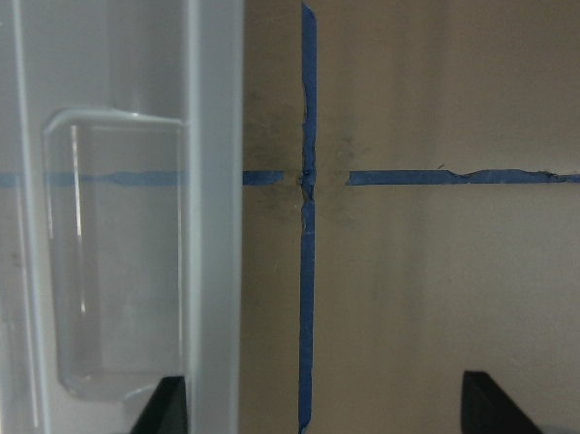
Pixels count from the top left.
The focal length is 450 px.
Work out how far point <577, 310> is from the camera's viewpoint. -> About 0.353 meters.
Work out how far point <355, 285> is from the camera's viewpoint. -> About 0.334 meters.
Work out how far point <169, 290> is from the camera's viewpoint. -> About 0.315 meters.
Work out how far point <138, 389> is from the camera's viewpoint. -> About 0.321 meters.
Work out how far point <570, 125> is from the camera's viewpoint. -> About 0.326 meters.
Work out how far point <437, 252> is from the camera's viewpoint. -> About 0.335 meters.
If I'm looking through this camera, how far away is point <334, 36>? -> About 0.302 meters.
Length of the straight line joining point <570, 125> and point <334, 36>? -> About 0.183 meters.
